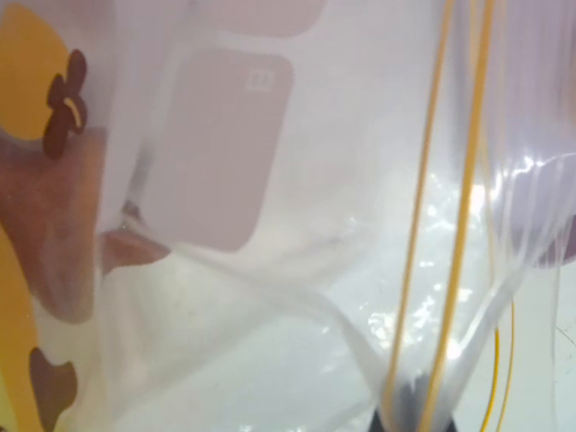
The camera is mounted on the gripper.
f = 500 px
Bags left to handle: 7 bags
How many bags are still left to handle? 7 bags
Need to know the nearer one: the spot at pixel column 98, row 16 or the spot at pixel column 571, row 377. The spot at pixel column 98, row 16.
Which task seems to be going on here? The gripper seems to be grasping or handling a clear plastic bag.
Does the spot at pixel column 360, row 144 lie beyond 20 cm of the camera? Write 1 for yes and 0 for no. 0
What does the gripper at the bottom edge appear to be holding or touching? Clear plastic film, likely a bag
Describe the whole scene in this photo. A sheet of clear, shiny plastic fills most of the view, gathered toward dark gripper tips at the bottom edge. Yellow-orange lines run down the right side, and rounded pinkish shapes show on the left and top. The far left has orange and brown printed-looking patterns against a pale background.
